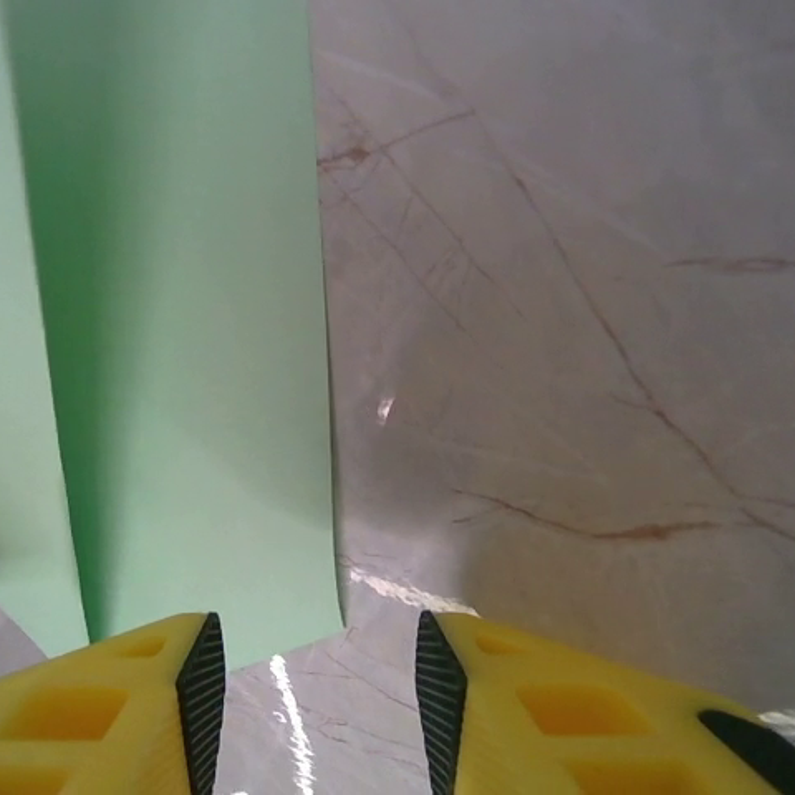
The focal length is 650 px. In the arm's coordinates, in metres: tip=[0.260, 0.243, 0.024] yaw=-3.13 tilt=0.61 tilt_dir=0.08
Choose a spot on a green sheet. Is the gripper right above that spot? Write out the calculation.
Green sheet: at (168, 111)
Where the gripper would land: (375, 578)
Error right in the image ≈ -0.033 m
Error up in the image ≈ 0.067 m
Image right, in the arm's axes = (cos(yaw), sin(yaw)) = (cos(-3.13), sin(-3.13)) = (-1.000, -0.012)
Image up, in the arm's axes = (-sin(yaw), cos(yaw)) = (0.012, -1.000)
Move = error right · image right + error up · image up = -0.033 · (-1.000, -0.012) + 0.067 · (0.012, -1.000) = (0.034, -0.067) m
New position = tip + move = (0.260, 0.243) + (0.034, -0.067) = (0.294, 0.176) m
Distance to move = √(0.034² + (-0.067)²) = 0.075 m
Lined up (within 0.02 m)? 0.075 ≥ 0.02, so no
